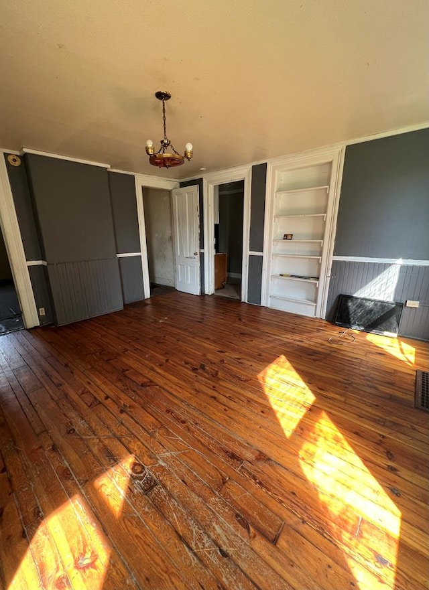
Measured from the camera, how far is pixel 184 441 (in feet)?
5.40

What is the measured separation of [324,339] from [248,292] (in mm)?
1899

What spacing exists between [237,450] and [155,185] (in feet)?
16.7

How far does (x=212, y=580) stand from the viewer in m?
0.99

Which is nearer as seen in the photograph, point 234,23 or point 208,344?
point 234,23

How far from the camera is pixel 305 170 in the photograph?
3861 millimetres

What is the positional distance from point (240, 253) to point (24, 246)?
5.11 meters

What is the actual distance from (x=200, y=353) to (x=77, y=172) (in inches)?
135

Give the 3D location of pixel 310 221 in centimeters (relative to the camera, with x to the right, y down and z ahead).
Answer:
(163, -125, 397)

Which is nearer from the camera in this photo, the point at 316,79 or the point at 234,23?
the point at 234,23

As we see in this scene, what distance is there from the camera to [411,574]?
3.31 ft

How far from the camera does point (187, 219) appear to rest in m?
5.18

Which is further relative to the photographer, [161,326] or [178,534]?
[161,326]

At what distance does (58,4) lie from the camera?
126cm

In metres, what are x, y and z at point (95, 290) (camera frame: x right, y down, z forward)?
(-2.11, -0.07, 4.17)

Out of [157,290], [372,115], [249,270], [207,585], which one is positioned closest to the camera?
[207,585]

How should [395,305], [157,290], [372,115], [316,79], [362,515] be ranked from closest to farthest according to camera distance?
[362,515], [316,79], [372,115], [395,305], [157,290]

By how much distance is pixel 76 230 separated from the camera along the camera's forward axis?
3807 mm

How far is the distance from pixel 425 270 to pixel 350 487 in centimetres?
283

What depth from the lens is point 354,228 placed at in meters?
3.37

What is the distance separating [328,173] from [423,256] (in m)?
1.76

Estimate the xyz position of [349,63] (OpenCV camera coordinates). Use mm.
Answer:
(986, -1688, 1714)

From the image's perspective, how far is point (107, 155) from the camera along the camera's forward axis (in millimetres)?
3586
